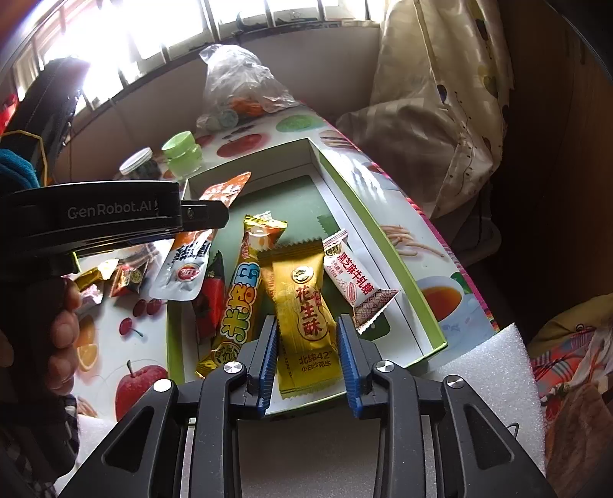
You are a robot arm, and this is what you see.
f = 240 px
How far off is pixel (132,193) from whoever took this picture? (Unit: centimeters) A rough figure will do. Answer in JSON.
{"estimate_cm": 6}
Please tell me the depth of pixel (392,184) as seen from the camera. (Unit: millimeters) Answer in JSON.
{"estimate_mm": 224}
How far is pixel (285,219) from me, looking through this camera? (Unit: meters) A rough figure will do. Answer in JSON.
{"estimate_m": 0.21}
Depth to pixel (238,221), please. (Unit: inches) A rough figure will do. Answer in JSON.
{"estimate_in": 9}
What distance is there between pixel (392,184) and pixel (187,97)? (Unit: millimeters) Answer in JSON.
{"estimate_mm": 571}
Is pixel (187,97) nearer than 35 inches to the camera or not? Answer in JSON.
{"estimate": true}
